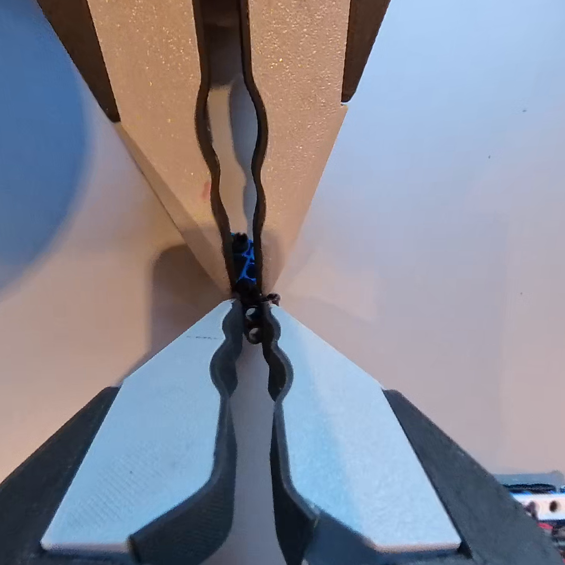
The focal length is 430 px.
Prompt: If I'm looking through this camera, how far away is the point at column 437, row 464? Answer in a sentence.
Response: From the viewpoint of this photo, the point at column 437, row 464 is 7.5 centimetres away.

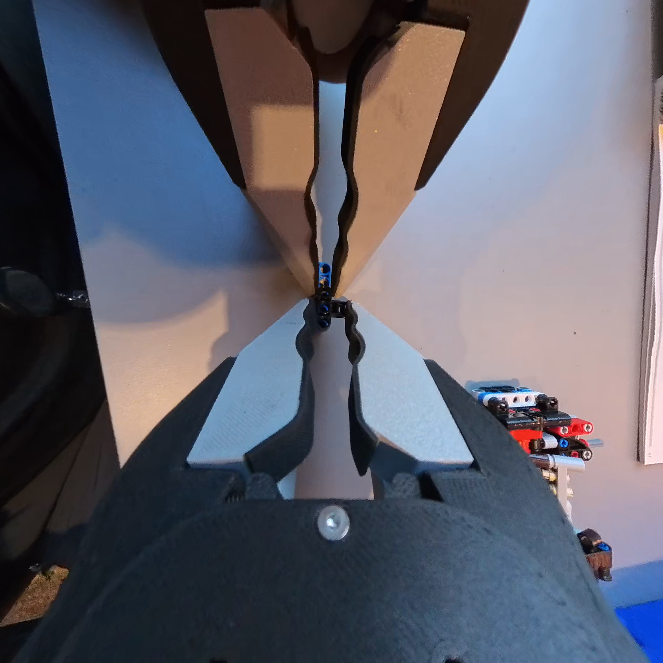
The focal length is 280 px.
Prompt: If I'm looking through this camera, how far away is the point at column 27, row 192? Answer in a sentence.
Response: From the viewpoint of this photo, the point at column 27, row 192 is 19.4 centimetres away.

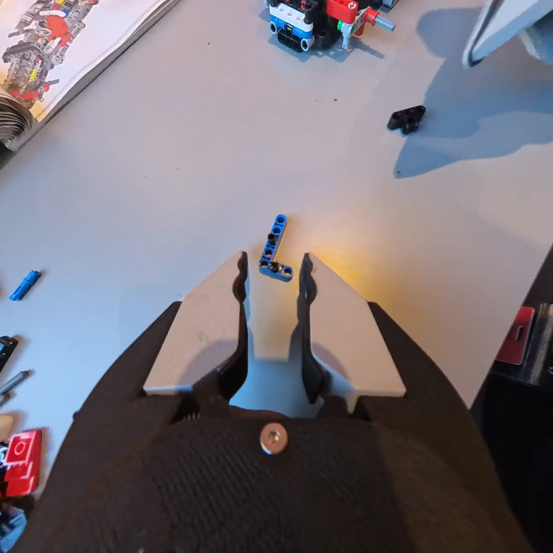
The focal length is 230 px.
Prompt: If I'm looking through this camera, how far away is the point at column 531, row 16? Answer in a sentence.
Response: From the viewpoint of this photo, the point at column 531, row 16 is 8.9 centimetres away.

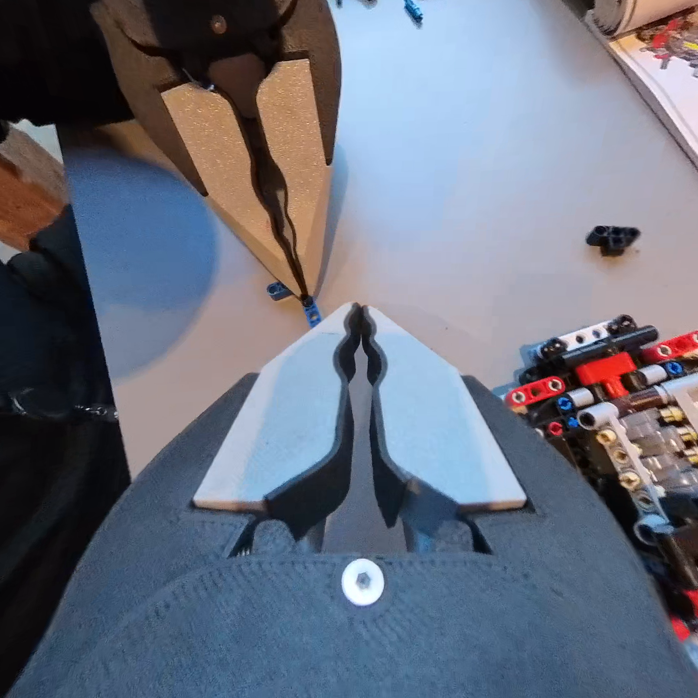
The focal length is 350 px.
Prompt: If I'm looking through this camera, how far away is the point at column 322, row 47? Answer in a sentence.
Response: From the viewpoint of this photo, the point at column 322, row 47 is 14.2 centimetres away.

